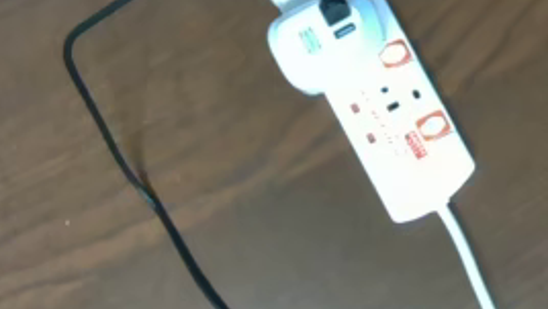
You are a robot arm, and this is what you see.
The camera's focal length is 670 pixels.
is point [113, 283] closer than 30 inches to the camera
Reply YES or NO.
YES

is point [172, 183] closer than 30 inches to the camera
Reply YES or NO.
YES

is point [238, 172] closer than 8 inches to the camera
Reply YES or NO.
NO

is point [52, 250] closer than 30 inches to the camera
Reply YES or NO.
YES

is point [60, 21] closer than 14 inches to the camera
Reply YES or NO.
NO

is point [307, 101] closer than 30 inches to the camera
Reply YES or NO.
YES

